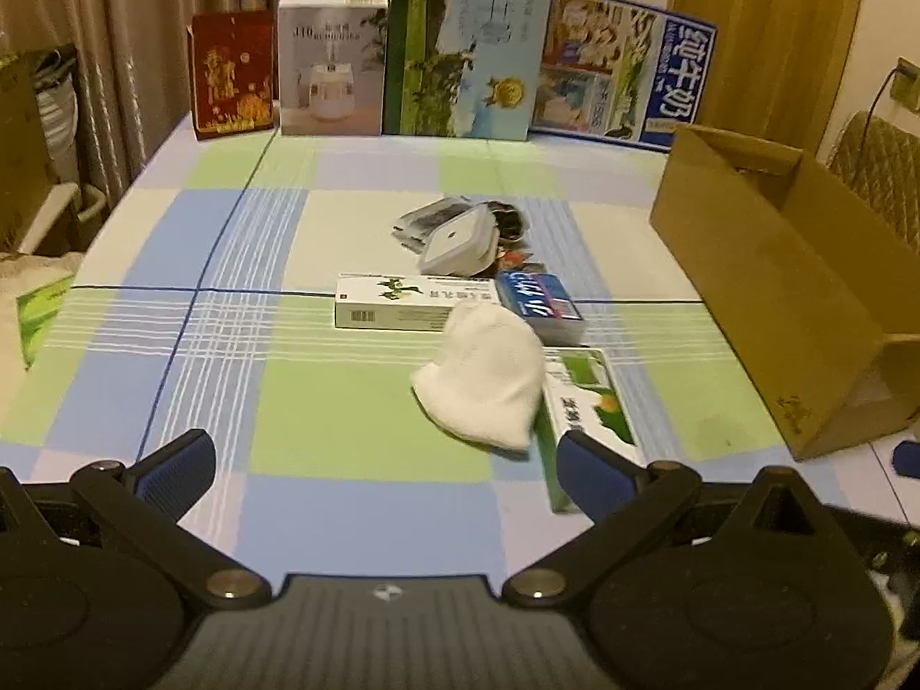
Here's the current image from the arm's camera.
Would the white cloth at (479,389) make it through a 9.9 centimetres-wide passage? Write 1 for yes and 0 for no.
1

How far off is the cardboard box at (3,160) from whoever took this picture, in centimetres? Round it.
90 centimetres

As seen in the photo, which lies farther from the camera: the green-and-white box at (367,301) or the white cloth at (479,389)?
the green-and-white box

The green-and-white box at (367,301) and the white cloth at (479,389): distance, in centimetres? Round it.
12 centimetres

